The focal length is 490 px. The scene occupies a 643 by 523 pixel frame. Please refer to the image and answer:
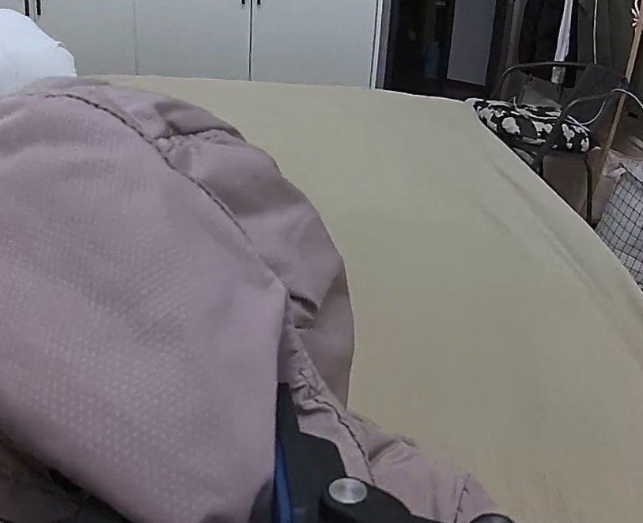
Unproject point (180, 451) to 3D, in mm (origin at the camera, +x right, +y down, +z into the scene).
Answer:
(-23, 32, 74)

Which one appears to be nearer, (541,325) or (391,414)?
(391,414)

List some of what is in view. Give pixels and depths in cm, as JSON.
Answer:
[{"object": "chair", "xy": [544, 119], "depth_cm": 162.8}]

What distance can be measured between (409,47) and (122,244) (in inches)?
165.68

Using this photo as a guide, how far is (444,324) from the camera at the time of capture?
46.2 cm

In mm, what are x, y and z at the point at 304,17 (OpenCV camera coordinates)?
(-34, -967, 1766)

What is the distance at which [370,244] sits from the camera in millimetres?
578

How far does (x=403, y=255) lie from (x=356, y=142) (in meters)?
0.39

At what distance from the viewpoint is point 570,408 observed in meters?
0.38

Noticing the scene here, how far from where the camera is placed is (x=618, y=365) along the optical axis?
428 mm

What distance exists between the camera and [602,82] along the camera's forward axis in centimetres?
167.6

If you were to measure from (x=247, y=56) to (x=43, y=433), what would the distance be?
1.98 metres

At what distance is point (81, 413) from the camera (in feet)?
0.23

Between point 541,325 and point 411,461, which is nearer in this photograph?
point 411,461

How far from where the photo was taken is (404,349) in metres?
0.43

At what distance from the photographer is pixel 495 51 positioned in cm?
284.3

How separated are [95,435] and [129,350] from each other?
0.056 ft

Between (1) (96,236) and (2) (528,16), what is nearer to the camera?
(1) (96,236)
